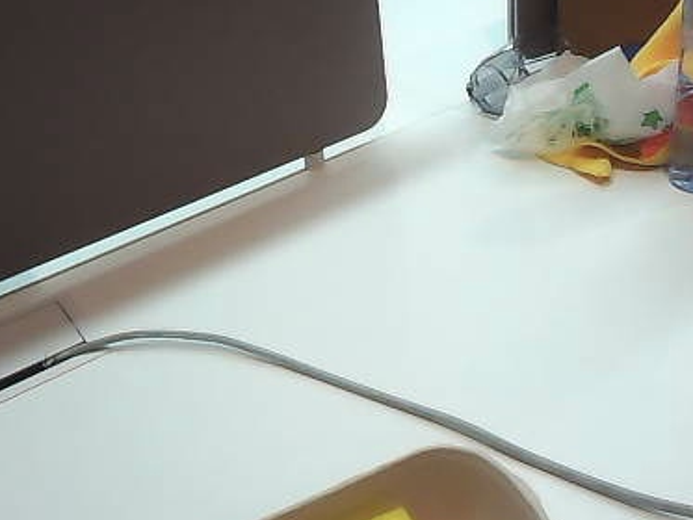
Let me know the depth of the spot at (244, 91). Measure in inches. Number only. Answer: 32.4
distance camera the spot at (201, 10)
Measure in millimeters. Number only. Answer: 759
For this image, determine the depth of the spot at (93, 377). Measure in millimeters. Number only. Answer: 686
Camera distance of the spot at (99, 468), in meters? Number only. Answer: 0.599
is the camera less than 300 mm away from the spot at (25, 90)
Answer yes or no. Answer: No.
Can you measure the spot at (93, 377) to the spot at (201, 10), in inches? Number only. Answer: 13.4
